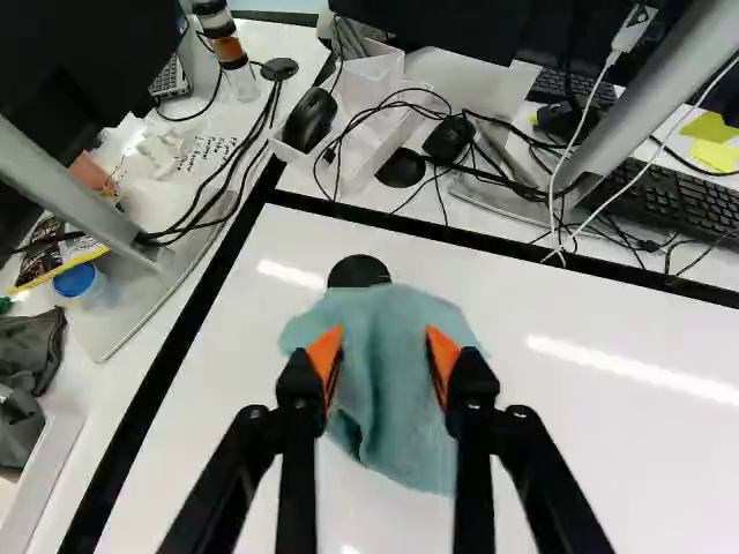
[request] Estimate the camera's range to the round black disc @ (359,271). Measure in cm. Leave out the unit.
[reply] 38.7
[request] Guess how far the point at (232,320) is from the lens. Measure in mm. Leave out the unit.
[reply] 360
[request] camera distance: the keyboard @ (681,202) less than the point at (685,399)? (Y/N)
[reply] N.
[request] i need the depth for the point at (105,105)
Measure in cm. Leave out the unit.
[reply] 34.6
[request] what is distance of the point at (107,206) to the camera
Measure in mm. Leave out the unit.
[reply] 319
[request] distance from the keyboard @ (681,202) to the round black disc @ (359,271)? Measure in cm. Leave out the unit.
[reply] 49.3
